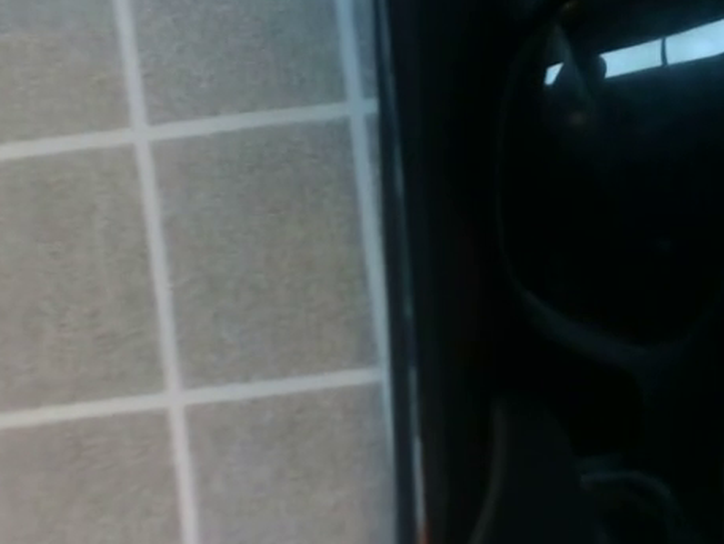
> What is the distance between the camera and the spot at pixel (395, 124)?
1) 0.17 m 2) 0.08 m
1
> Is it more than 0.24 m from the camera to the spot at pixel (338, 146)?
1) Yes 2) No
2
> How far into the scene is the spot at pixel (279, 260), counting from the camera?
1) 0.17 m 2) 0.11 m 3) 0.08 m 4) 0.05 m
1
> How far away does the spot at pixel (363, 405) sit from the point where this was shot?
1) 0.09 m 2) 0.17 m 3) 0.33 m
2
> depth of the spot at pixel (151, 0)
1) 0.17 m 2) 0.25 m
1
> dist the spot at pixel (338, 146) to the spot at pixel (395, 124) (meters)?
0.01 m
